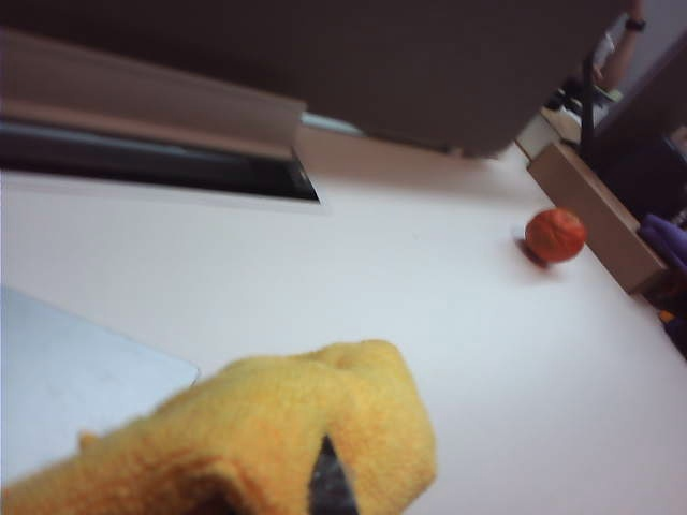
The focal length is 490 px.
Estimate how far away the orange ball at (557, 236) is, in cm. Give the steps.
Real size ~ 7.5 cm
Opposite edges: (536, 216), (575, 254)
Apparent size = sqrt((575 - 536)**2 + (254 - 216)**2) = 54 px
Depth = focal length * real size / apparent size = 490 * 7.5 / 54 = 68.1 cm
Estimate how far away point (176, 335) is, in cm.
35.3
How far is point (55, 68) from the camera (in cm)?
42.9
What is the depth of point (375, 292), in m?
0.492
